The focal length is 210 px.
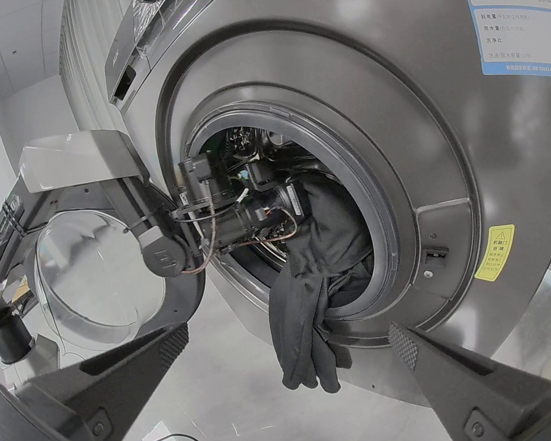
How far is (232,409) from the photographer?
473 mm

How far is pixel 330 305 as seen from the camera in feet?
1.006

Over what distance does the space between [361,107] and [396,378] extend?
435mm

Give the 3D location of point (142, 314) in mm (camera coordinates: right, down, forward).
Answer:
(-311, 220, 428)

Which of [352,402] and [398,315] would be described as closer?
[398,315]

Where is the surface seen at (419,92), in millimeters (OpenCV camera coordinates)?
(84, -75, 98)

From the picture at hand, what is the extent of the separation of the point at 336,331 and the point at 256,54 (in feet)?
1.272

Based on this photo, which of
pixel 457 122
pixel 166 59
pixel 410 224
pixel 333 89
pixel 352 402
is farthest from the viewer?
pixel 352 402

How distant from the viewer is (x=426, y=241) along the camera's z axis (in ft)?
0.502

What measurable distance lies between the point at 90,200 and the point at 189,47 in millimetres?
317

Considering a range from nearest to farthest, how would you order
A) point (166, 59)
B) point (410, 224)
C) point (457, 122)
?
point (457, 122) < point (410, 224) < point (166, 59)

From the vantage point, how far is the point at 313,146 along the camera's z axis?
6.56 inches

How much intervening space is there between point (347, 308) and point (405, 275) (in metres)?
0.113

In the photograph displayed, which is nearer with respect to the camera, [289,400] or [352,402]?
[352,402]

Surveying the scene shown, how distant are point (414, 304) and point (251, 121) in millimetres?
250

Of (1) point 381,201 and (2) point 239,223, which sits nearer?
(1) point 381,201

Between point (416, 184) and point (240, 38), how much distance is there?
180 millimetres

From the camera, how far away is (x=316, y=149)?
166 mm

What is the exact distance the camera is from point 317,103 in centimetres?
14.8

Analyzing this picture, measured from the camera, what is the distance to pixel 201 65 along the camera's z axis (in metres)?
0.182

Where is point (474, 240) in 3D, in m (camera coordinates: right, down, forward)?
(0.147, 0.016, 0.121)

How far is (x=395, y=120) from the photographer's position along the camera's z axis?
0.119 meters

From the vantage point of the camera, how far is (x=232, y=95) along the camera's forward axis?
7.44 inches
